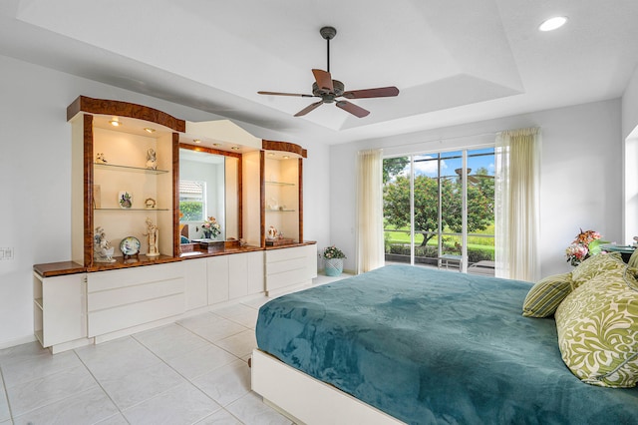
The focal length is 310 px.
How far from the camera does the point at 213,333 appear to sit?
337 centimetres

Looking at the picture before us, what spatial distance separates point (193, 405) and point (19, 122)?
317 cm

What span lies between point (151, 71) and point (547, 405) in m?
3.96

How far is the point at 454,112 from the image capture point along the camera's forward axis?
4434mm

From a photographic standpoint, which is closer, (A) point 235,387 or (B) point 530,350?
(B) point 530,350

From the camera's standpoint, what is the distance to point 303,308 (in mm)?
2053

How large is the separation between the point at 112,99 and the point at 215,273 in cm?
243

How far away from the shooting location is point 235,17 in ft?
9.48

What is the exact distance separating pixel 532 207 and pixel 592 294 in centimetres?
347

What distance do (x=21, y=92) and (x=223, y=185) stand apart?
240cm

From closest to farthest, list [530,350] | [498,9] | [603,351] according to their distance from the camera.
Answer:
[603,351]
[530,350]
[498,9]

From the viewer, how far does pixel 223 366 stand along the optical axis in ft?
8.77

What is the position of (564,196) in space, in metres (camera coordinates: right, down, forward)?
(3.37, -0.23, 4.23)

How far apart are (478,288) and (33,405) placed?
3429mm

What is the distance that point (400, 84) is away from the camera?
4238mm

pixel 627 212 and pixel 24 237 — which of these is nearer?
pixel 24 237

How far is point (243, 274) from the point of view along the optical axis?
175 inches

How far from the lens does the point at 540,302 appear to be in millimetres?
1896

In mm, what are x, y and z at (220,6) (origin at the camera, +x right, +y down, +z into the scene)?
(-870, -1824, 2736)

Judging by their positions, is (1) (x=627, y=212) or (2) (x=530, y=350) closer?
(2) (x=530, y=350)

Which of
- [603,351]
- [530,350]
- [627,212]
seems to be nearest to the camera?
[603,351]

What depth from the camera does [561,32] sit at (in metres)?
2.49

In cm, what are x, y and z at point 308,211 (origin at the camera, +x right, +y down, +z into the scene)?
(-21, -3, 626)
